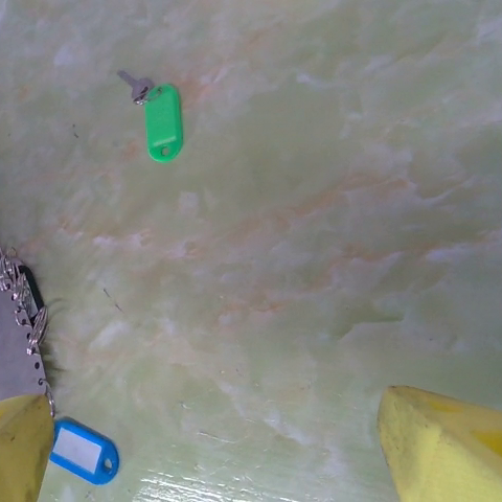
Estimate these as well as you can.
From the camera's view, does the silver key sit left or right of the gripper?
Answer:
left
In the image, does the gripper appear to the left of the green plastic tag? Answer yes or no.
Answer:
No
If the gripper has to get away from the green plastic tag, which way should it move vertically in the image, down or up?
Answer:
down
